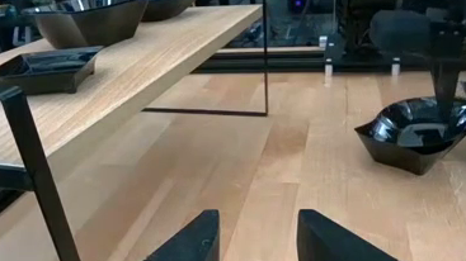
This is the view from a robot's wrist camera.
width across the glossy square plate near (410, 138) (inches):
4.2
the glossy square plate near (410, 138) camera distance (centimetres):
41.0
